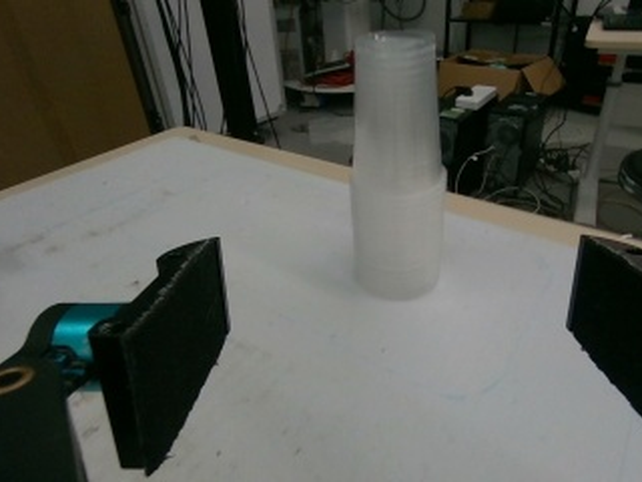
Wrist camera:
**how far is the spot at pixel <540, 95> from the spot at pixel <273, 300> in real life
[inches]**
Roughly 67.1 inches.

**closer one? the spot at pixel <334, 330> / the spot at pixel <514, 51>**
The spot at pixel <334, 330>.

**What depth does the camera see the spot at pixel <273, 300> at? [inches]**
Roughly 13.8 inches.

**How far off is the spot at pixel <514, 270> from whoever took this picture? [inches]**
Roughly 13.8 inches.

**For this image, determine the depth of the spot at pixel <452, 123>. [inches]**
Roughly 58.7 inches.

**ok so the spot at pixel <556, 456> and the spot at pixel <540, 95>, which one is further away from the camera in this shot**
The spot at pixel <540, 95>.

